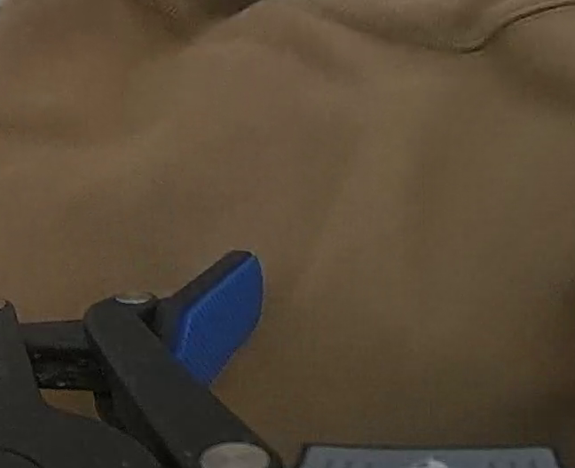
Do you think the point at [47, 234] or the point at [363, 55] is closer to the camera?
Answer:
Closer: the point at [47, 234]
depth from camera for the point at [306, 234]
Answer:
Roughly 7.6 in from the viewpoint.
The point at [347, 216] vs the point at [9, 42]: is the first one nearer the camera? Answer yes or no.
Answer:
Yes
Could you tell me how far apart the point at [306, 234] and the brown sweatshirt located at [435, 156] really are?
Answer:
Looks like 1.9 in.
